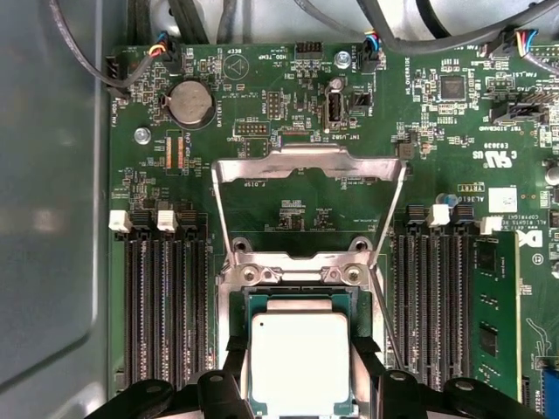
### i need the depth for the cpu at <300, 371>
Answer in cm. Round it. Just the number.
15

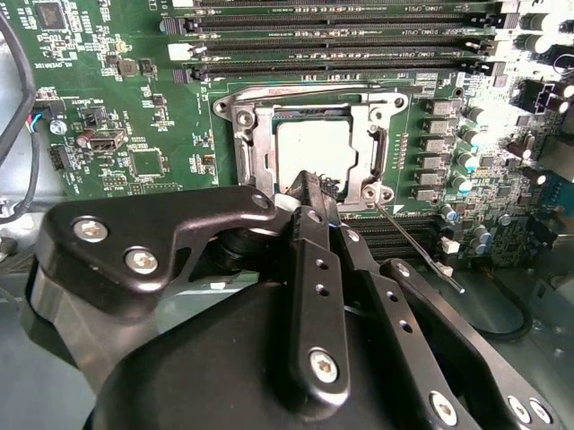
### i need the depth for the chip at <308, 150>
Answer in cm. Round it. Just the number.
19

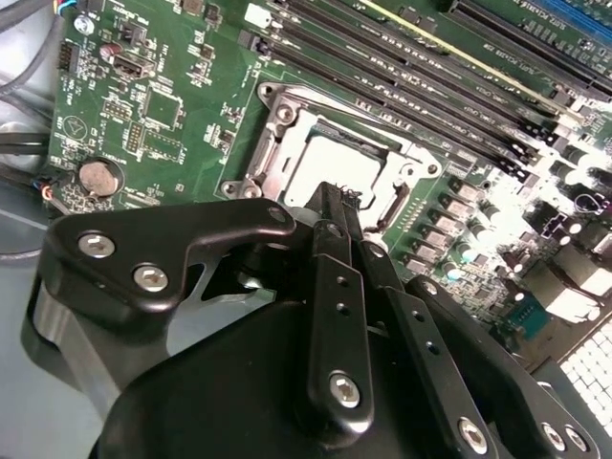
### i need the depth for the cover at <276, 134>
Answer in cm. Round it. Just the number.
19

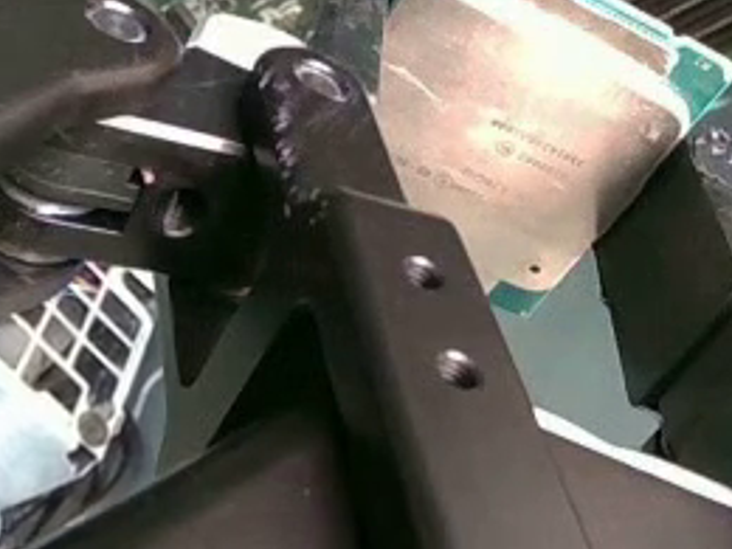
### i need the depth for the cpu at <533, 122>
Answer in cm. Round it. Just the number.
14

